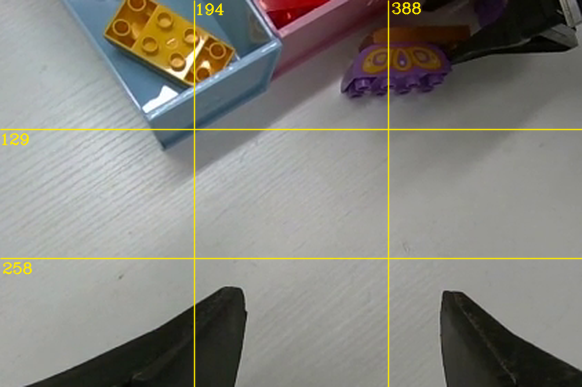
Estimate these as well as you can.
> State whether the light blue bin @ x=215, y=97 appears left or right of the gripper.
left
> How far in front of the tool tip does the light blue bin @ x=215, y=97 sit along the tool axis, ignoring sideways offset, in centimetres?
14.8 cm
